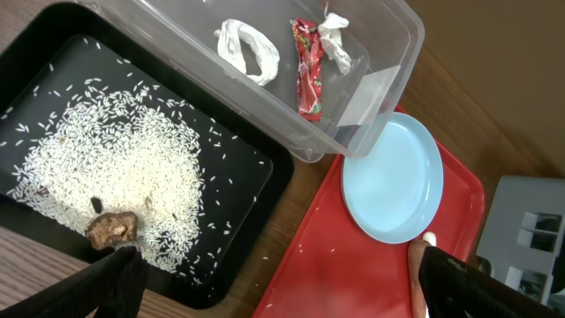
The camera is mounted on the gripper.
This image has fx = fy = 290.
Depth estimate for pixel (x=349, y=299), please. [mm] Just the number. 387
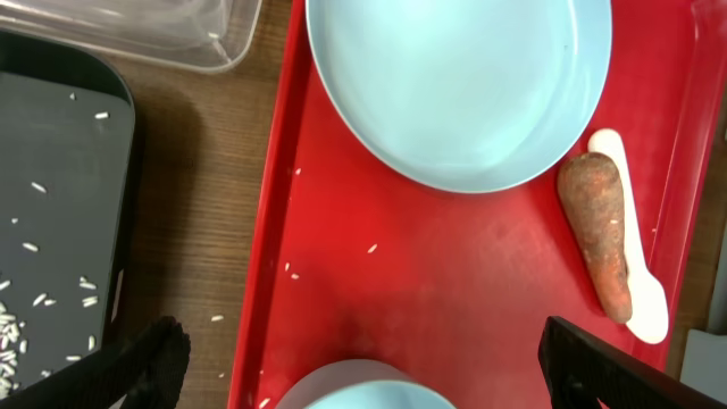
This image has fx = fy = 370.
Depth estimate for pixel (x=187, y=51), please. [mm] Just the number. 179
